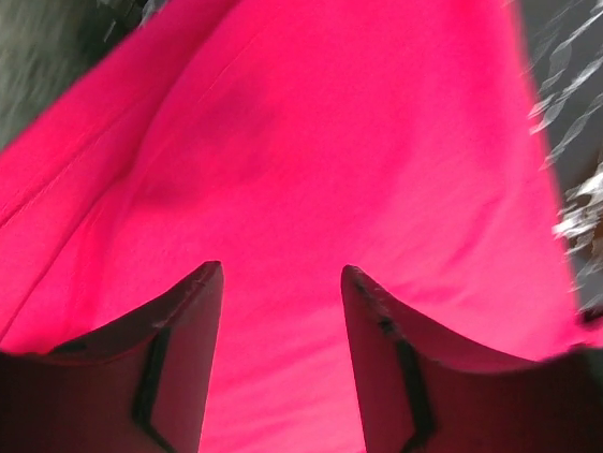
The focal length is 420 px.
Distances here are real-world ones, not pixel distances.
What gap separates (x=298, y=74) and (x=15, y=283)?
0.431 ft

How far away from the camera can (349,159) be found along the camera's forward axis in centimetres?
18.5

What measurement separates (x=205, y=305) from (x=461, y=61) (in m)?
0.150

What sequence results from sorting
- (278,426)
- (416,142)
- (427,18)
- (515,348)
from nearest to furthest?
(427,18), (416,142), (278,426), (515,348)

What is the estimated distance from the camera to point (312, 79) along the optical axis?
0.159 metres

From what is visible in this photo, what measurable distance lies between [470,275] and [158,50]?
22.6cm

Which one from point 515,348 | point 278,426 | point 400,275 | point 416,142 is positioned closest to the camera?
point 416,142

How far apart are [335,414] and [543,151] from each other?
0.213 metres

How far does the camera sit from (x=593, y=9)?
0.648 ft

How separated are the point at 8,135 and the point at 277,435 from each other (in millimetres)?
238

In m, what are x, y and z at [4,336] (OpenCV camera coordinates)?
(-0.117, 0.043, 0.160)

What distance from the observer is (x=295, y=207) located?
0.186 m

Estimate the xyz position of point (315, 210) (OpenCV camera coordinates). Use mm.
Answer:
(6, -7, 192)

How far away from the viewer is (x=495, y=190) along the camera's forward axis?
0.779ft

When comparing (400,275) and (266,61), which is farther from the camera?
(400,275)

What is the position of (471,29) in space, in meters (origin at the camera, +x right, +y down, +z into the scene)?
(0.072, -0.083, 0.176)

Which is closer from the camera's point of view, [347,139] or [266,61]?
[266,61]

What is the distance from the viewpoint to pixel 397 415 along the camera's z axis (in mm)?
78

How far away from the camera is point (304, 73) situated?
0.512 ft

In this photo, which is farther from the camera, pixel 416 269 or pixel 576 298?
pixel 576 298

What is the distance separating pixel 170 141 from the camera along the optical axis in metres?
0.149

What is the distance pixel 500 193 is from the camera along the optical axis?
0.789 feet

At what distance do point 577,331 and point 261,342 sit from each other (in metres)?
0.323
